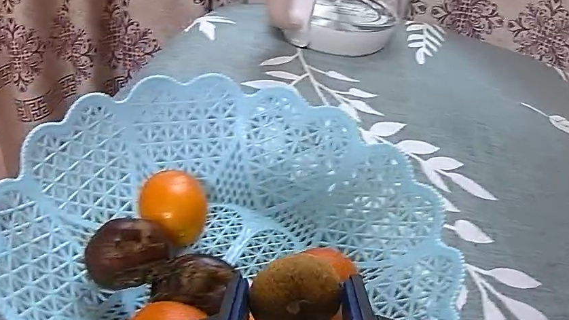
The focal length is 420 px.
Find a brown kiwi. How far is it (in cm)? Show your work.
Location: (294, 294)
Edge pixels: (249, 294), (340, 294)
Span in the image = 340 - 249 = 91 px
Physical span ~ 2.5 cm
Distance = focal length * physical span / span in the image = 420 * 2.5 / 91 = 11.5 cm
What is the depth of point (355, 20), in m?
0.448
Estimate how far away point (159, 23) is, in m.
0.633
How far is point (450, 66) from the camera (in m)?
0.471
